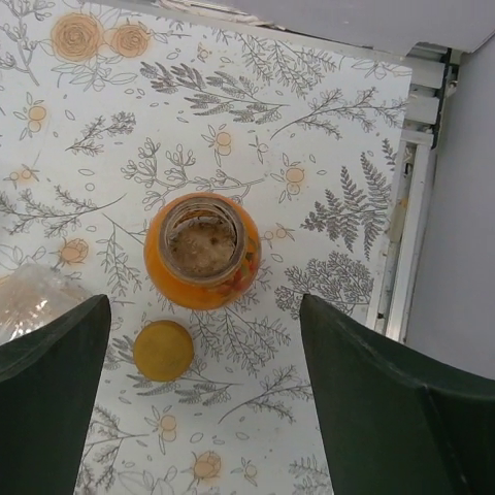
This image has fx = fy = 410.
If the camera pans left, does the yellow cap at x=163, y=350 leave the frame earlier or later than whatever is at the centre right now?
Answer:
later
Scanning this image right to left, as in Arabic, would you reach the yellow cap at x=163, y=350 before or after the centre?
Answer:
after
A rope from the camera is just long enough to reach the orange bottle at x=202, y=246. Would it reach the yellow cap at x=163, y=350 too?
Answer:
no
